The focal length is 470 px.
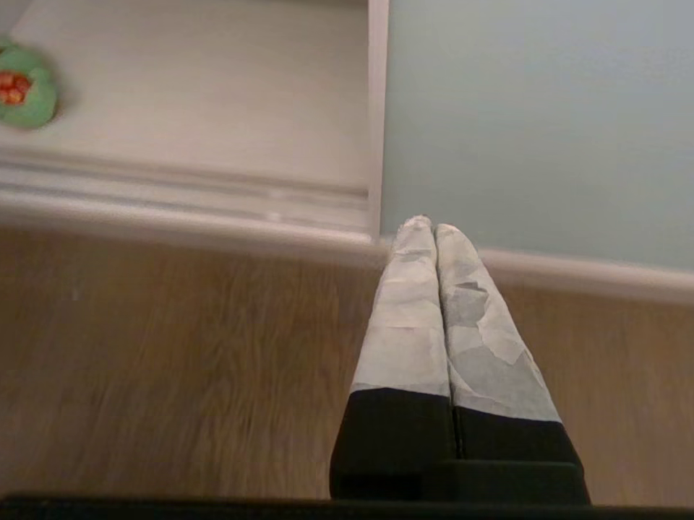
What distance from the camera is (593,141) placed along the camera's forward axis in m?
0.469

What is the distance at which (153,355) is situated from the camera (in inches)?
28.89

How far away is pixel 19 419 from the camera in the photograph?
70.0 centimetres

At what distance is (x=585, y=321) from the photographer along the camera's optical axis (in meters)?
0.732

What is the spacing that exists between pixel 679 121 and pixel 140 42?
902mm

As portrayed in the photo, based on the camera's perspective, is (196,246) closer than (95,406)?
No

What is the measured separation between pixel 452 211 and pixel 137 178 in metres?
0.518

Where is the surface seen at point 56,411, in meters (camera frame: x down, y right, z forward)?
(0.218, -0.415, 0.703)

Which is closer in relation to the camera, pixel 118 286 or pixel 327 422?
pixel 327 422

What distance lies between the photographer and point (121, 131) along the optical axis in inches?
32.40

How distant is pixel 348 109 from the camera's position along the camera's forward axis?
0.835 metres

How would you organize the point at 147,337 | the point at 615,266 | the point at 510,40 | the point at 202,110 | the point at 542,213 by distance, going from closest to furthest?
the point at 510,40
the point at 542,213
the point at 615,266
the point at 147,337
the point at 202,110

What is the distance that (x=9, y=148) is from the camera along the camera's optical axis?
0.819 meters

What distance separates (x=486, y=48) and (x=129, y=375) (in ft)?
2.154

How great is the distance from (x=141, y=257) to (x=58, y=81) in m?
0.362

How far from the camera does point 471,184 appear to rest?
22.06 inches

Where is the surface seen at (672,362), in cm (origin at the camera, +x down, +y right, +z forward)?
(16.7, 52.6, 70.4)

